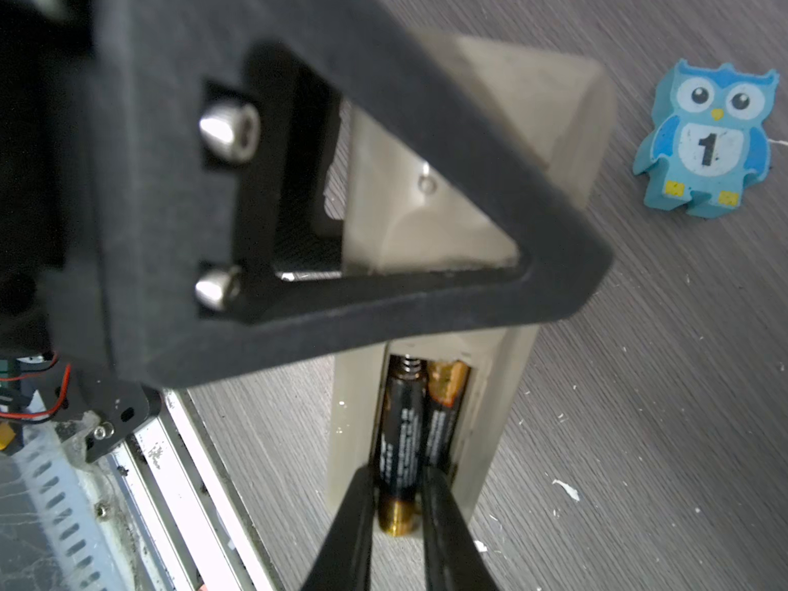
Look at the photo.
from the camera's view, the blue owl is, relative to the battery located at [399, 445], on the right.
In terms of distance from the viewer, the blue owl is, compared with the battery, farther.
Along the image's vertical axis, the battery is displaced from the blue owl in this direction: down.
